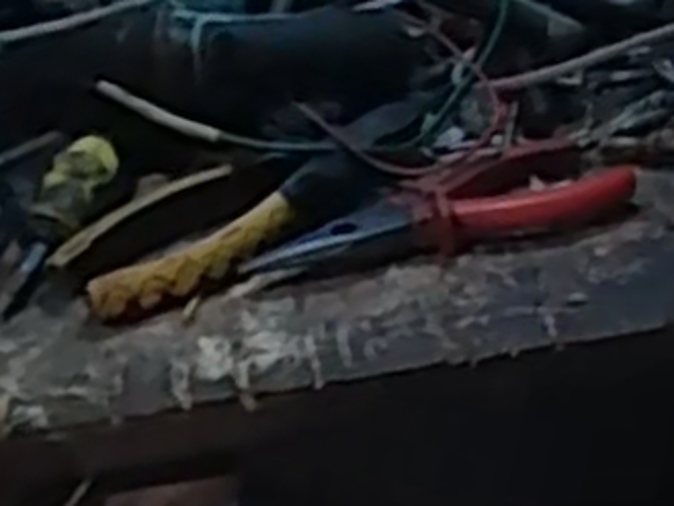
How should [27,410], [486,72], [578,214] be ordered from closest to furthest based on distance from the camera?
[27,410] < [578,214] < [486,72]

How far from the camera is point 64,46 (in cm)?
59.1

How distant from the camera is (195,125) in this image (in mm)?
553

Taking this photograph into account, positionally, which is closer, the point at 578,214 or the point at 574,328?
the point at 574,328

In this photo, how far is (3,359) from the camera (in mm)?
490

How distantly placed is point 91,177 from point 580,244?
0.187m

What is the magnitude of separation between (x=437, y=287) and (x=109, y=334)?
0.373 ft

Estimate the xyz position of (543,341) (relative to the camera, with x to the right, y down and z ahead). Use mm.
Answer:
(68, 29, 470)

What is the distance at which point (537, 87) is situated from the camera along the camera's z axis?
58.4 cm

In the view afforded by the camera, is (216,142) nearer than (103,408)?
No

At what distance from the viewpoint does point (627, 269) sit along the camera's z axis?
0.508m

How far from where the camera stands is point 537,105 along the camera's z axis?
58.9cm

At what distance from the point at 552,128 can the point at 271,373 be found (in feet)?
0.621

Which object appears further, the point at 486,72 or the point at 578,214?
the point at 486,72

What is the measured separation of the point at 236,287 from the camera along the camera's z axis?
1.671 feet

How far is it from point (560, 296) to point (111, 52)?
20.9 cm

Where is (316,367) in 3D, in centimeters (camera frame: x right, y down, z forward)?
(-0.6, 3.7, 46.8)

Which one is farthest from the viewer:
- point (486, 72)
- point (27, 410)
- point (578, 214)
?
point (486, 72)

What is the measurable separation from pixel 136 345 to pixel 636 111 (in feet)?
0.799

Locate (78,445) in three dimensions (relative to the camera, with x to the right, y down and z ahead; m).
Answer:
(-0.080, 0.060, 0.460)

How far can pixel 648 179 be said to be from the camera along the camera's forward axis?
0.560 meters

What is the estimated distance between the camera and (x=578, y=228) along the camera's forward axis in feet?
1.753

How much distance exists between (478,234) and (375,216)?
3.8 cm
